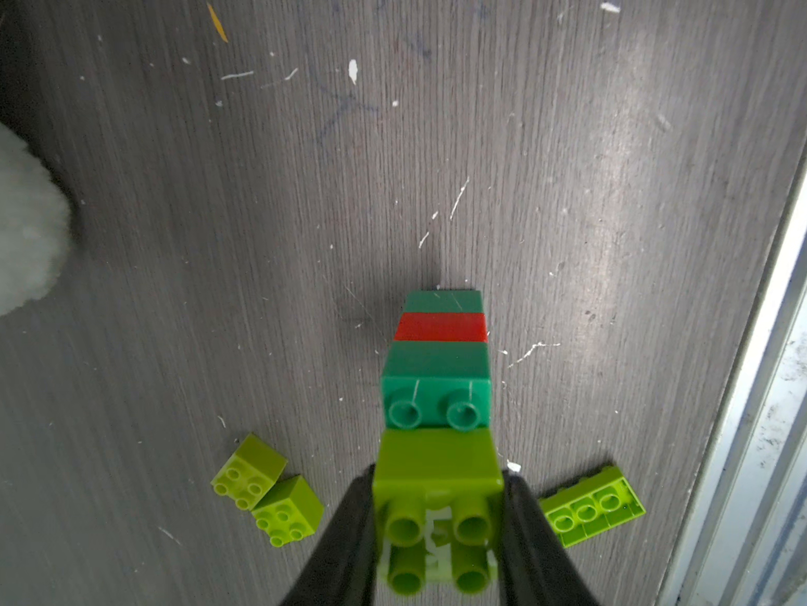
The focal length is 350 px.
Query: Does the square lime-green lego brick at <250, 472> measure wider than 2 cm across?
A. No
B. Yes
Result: B
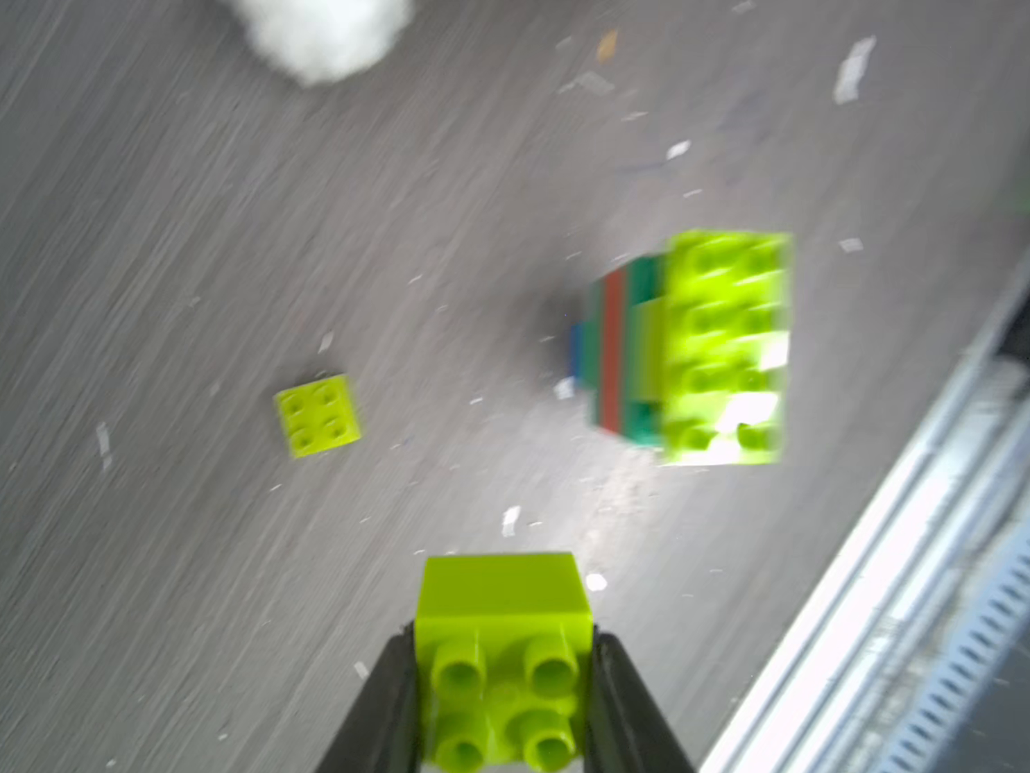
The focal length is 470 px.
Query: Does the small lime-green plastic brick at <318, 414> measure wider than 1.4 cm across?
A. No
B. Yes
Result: B
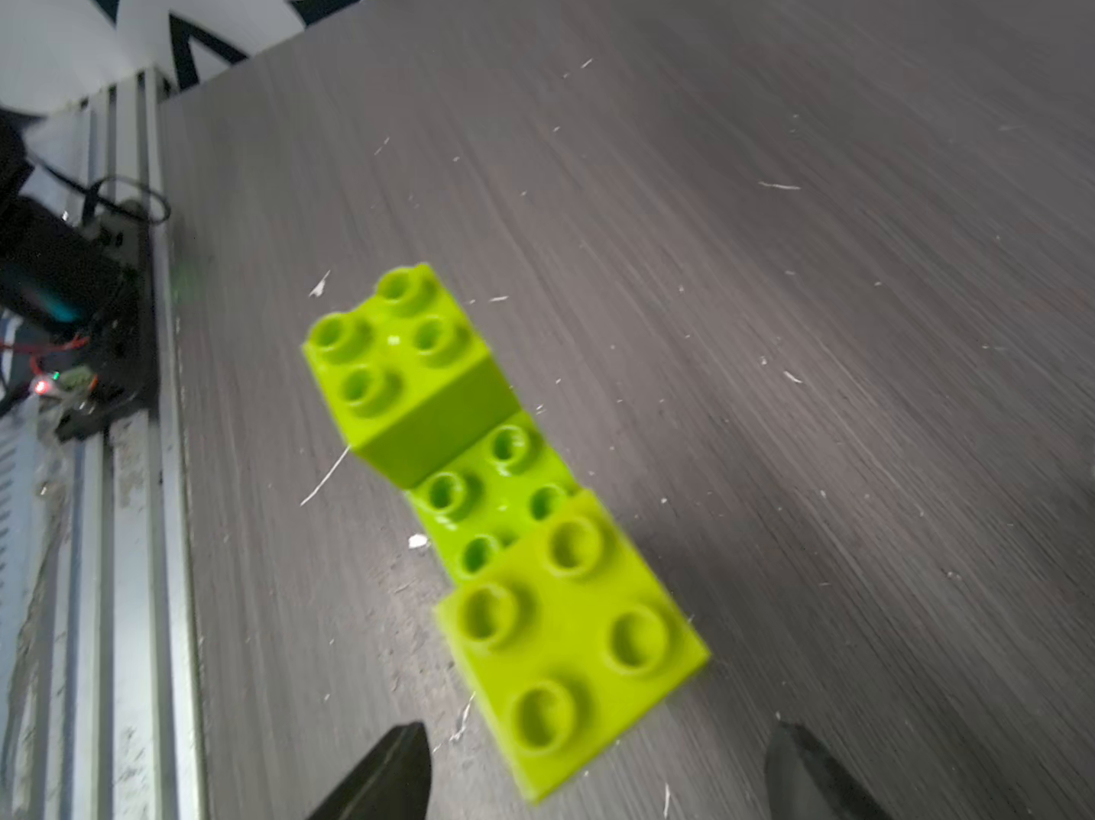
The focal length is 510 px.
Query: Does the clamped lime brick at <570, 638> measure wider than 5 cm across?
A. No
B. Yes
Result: A
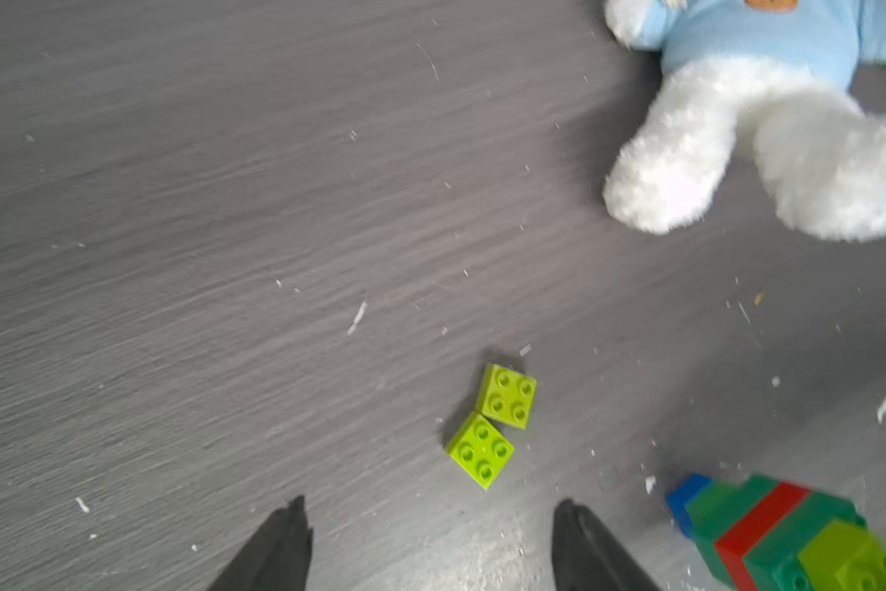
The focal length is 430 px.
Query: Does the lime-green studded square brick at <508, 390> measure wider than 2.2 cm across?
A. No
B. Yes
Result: B
